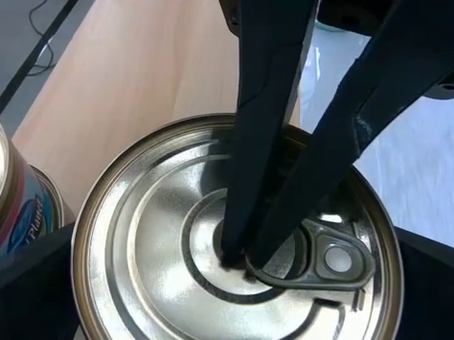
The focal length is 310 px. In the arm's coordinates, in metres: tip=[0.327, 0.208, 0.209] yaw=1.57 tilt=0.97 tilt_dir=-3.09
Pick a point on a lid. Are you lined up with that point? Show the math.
Lid: at (195, 259)
Spot straight below the gripper: (226, 225)
Error right in the image ≈ -0.009 m
Error up in the image ≈ -0.018 m
Image right, in the arm's axes = (cos(yaw), sin(yaw)) = (cos(1.57), sin(1.57)) = (0.001, 1.000)
Image up, in the arm's axes = (-sin(yaw), cos(yaw)) = (-1.000, 0.001)
Move = error right × image right + error up × image up = -0.009 × (0.001, 1.000) + (-0.018) × (-1.000, 0.001) = (0.018, -0.009) m
Goal = tip + move = (0.327, 0.208) + (0.018, -0.009) = (0.345, 0.199) m
Length of the move = √(0.018² + (-0.009)²) = 0.02012 m
Lined up (within 0.02 m)? 0.02012 ≥ 0.02, so no
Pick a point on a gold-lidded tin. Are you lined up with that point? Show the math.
Gold-lidded tin: at (147, 234)
Spot straight below the gripper: (226, 225)
Error right in the image ≈ -0.022 m
Error up in the image ≈ -0.012 m
Image right, in the arm's axes = (cos(yaw), sin(yaw)) = (cos(1.57), sin(1.57)) = (0.001, 1.000)
Image up, in the arm's axes = (-sin(yaw), cos(yaw)) = (-1.000, 0.001)
Move = error right × image right + error up × image up = -0.022 × (0.001, 1.000) + (-0.012) × (-1.000, 0.001) = (0.012, -0.022) m
Goal = tip + move = (0.327, 0.208) + (0.012, -0.022) = (0.339, 0.186) m
Length of the move = √(0.012² + (-0.022)²) = 0.025 m
Lined up (within 0.02 m)? 0.025 ≥ 0.02, so no
